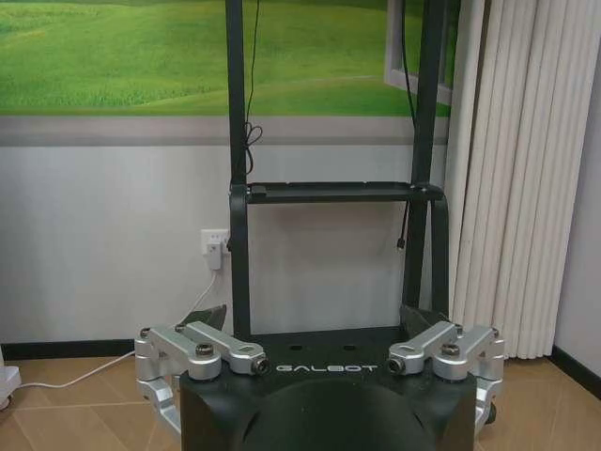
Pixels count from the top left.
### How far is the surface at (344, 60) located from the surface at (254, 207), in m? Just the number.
0.505

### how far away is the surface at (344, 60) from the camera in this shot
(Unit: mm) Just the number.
1067

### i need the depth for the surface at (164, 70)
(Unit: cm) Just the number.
103.4

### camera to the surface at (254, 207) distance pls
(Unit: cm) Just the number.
114.2

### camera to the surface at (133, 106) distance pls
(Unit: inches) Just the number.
41.3

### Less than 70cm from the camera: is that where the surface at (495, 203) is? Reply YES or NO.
NO.

